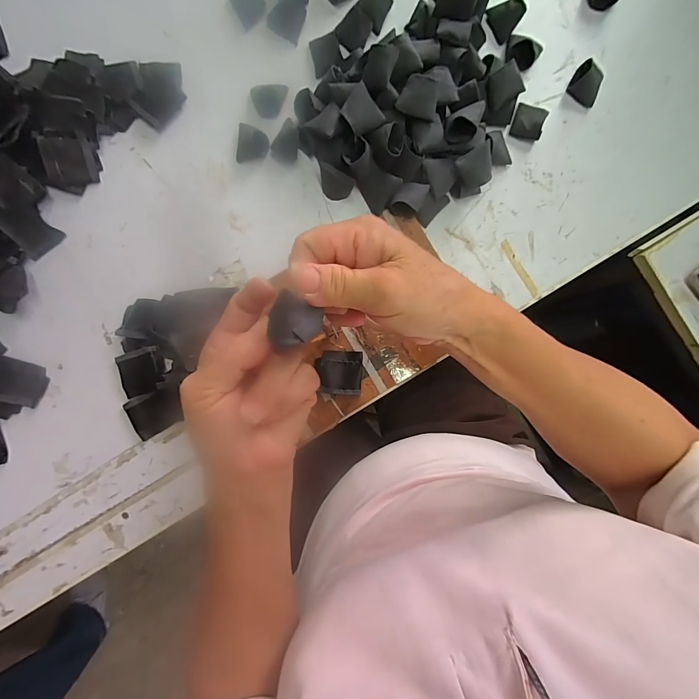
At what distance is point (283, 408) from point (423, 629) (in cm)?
14.3

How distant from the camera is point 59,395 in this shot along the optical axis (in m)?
0.403

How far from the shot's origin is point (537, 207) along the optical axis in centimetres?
42.0

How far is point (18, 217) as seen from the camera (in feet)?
1.277

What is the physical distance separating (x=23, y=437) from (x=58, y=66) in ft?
1.373

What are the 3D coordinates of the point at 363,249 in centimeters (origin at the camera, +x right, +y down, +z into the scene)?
(0.8, -5.3, 18.5)

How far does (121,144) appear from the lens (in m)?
0.411

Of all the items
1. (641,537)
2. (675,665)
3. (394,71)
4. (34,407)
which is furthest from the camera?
(34,407)

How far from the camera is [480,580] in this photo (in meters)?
0.205

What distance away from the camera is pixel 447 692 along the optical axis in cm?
16.4

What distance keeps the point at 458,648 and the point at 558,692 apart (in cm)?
4.5

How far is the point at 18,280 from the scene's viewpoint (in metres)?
0.377

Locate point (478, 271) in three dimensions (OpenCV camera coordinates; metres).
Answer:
(0.153, -0.092, 0.415)

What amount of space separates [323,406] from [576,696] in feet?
0.954

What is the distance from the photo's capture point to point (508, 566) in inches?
8.17

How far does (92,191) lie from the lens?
1.340 ft

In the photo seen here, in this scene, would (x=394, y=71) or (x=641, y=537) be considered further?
(x=394, y=71)

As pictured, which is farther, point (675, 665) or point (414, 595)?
point (414, 595)

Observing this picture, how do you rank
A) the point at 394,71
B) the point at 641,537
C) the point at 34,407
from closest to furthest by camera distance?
the point at 641,537 < the point at 394,71 < the point at 34,407

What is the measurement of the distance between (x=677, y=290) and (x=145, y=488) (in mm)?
664

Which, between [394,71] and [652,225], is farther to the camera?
[652,225]

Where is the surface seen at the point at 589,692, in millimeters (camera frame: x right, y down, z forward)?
(100, 144, 147)

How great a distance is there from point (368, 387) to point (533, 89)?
416 mm
